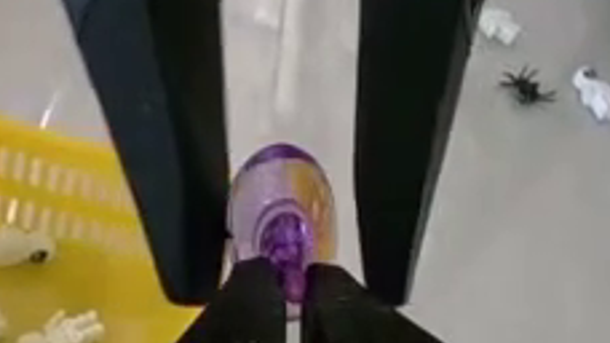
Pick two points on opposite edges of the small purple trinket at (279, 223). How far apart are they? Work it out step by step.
Physical size ≈ 1.5 cm
Edges: (228, 223), (335, 223)
Apparent size = 335 - 228 = 107 px
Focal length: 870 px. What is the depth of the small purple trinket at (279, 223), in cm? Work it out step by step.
Depth = focal length × physical size / apparent size = 870 × 1.5 / 107 = 12.2 cm
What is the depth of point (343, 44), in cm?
50.3
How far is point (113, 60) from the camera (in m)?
0.11
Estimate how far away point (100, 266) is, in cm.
36.3
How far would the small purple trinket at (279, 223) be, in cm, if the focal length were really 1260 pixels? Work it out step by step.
Depth = focal length × physical size / apparent size = 1260 × 1.5 / 107 = 17.7 cm
